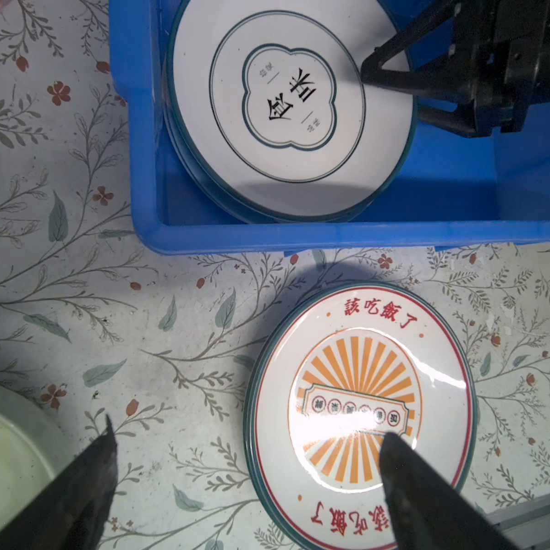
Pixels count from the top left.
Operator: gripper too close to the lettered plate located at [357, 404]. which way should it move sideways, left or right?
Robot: left
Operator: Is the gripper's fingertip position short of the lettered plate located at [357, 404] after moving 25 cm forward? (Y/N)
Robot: N
